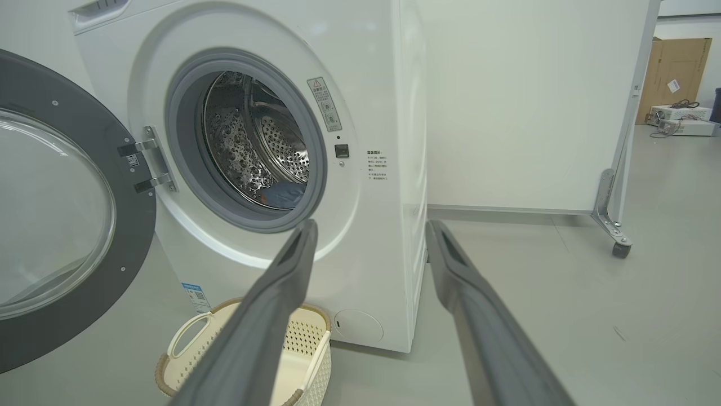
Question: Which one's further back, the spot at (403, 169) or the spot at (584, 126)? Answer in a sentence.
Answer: The spot at (584, 126) is more distant.

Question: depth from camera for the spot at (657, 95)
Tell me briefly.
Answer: Looks like 2.366 metres.

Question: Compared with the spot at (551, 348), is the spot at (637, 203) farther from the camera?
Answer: yes

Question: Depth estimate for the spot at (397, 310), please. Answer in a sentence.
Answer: That's 0.523 metres.

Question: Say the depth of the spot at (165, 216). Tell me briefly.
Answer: 0.573 metres or so.

